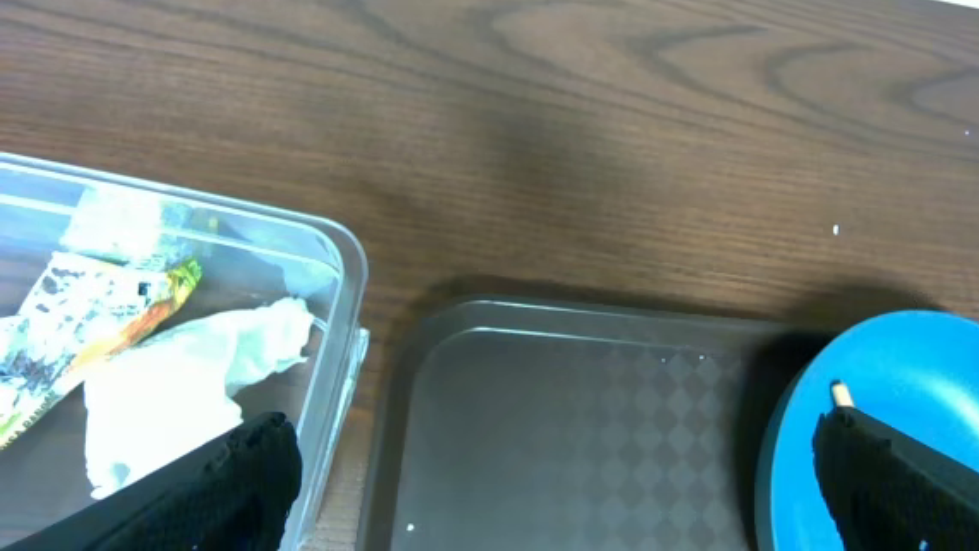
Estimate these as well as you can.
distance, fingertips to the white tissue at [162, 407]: 211 millimeters
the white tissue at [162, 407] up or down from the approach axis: down
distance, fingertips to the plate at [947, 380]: 311 millimeters
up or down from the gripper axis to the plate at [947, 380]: down
